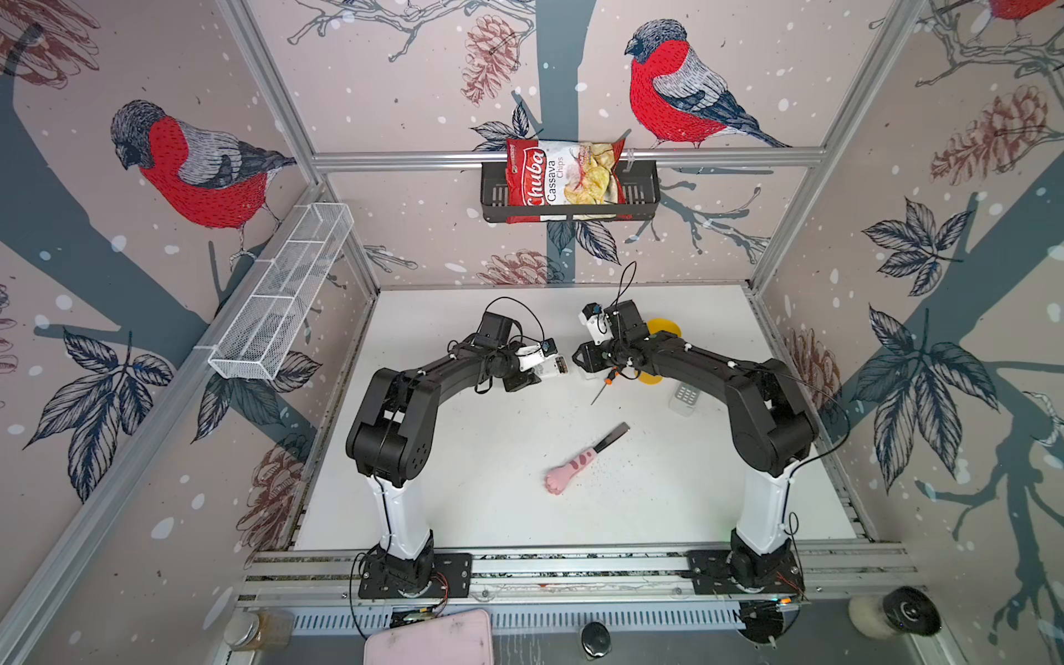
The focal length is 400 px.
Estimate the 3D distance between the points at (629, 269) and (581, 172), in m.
0.269
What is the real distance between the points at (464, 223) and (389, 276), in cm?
32.5
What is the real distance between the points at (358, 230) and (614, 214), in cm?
71.2
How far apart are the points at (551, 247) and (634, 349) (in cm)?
54.2
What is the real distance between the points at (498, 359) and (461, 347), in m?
0.078
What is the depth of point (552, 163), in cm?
87.9
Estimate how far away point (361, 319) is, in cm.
122.0
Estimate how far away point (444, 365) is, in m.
0.624
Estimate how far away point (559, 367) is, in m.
0.987
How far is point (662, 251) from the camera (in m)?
1.202
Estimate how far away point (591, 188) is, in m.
0.894
